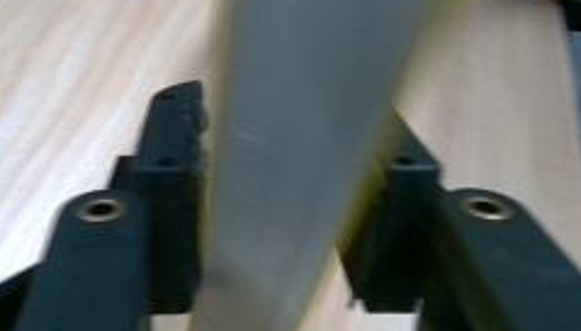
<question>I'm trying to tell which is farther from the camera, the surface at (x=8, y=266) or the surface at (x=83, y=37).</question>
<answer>The surface at (x=83, y=37).</answer>
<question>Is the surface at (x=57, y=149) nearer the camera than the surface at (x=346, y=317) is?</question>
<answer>Nope.</answer>
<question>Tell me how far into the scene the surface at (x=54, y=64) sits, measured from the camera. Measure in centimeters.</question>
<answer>Around 24.5 cm.</answer>
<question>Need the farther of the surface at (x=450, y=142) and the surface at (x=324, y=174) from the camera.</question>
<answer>The surface at (x=450, y=142).</answer>
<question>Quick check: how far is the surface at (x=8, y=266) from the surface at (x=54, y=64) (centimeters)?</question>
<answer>Around 11.3 cm.</answer>
